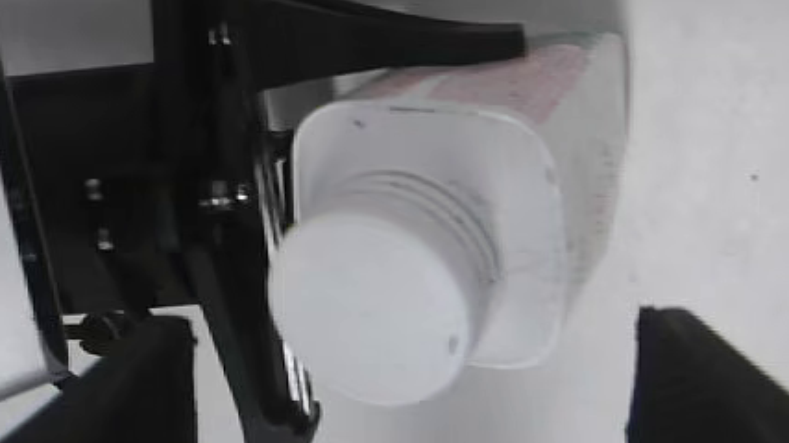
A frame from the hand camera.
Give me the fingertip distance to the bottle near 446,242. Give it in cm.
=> Around 3.3 centimetres.
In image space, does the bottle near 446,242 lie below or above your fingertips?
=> Above.
